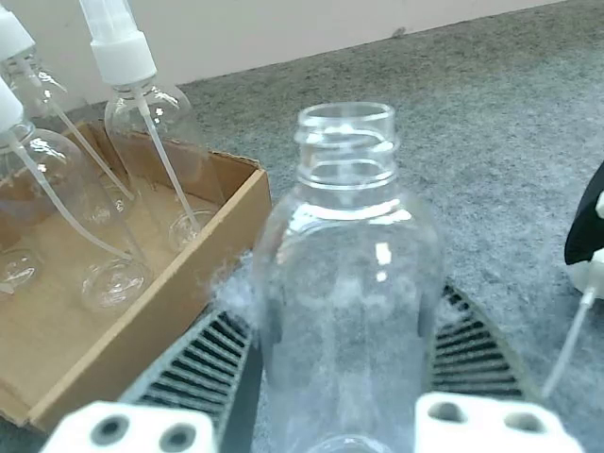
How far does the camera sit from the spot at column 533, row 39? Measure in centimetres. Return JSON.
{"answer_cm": 39.1}

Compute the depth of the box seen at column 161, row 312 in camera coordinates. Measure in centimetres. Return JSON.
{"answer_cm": 18.8}

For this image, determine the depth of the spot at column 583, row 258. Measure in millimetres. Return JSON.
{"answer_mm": 183}

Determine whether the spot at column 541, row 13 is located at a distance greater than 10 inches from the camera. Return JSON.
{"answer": true}

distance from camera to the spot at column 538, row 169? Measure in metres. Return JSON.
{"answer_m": 0.269}

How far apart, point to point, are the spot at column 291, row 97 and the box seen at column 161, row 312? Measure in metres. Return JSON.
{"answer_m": 0.236}

